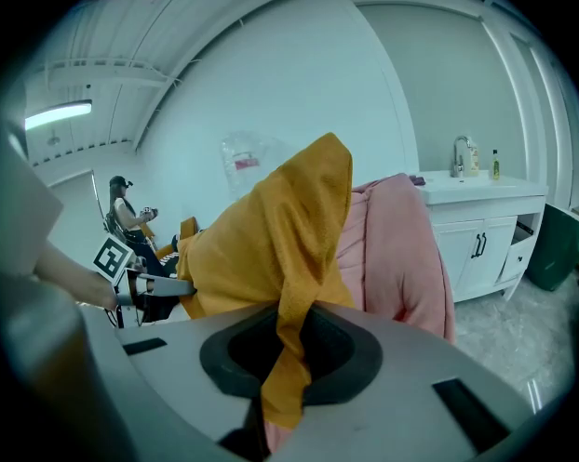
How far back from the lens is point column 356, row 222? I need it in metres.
0.372 m

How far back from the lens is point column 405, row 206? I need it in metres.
0.266 m

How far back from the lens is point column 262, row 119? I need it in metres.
0.942 m

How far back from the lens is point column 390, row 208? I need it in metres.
0.291 m

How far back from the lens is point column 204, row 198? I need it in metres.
1.539 m

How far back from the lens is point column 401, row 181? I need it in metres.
0.298 m

